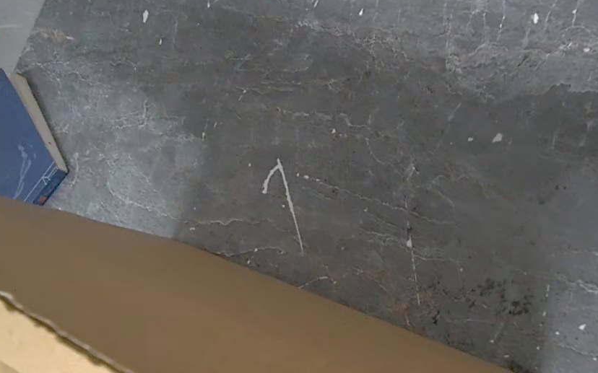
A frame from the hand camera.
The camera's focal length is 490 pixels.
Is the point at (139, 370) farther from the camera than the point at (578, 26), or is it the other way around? point at (578, 26)
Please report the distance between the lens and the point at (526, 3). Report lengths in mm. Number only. 288
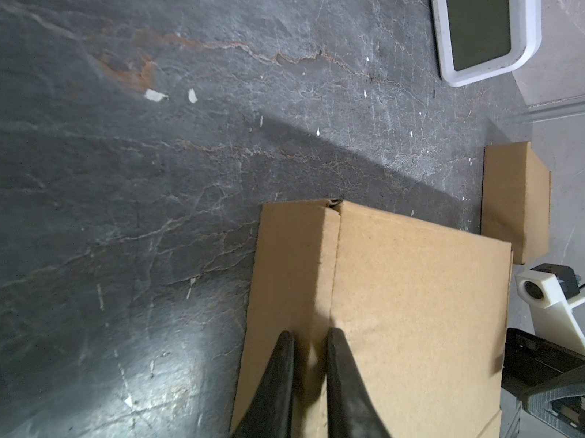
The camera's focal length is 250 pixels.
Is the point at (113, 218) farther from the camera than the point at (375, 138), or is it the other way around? point at (375, 138)
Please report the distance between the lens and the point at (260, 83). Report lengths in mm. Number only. 126
